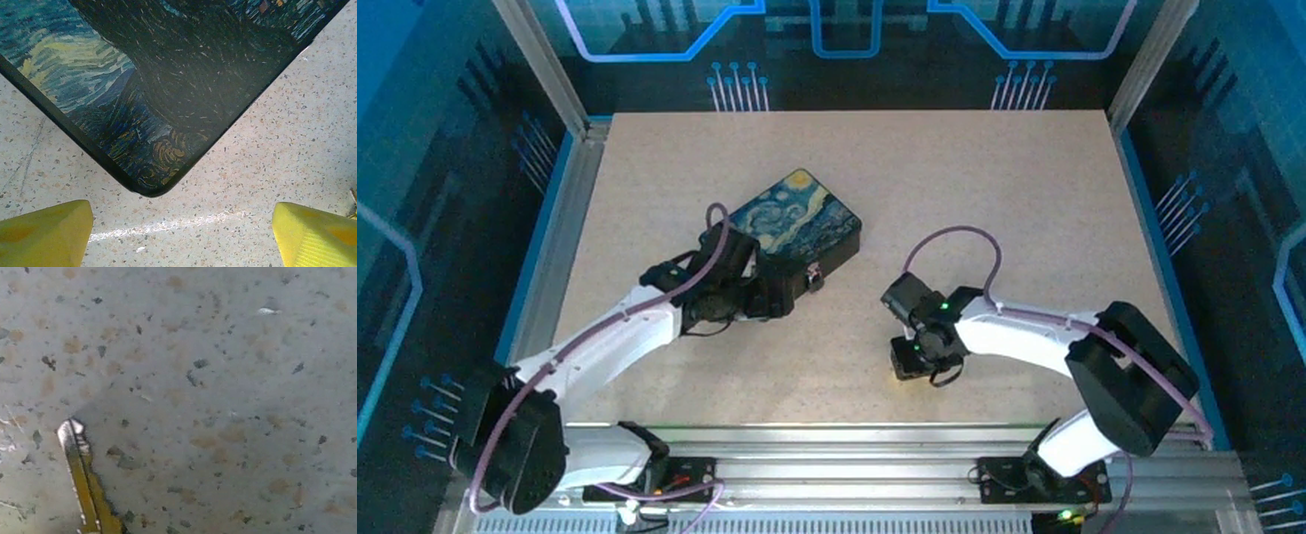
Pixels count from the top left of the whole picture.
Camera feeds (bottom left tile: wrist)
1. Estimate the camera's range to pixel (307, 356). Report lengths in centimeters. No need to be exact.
Around 8 cm
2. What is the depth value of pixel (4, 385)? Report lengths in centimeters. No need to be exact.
Around 8 cm
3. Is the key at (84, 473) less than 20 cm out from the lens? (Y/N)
Y
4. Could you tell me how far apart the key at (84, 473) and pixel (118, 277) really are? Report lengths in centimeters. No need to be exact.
Around 4 cm
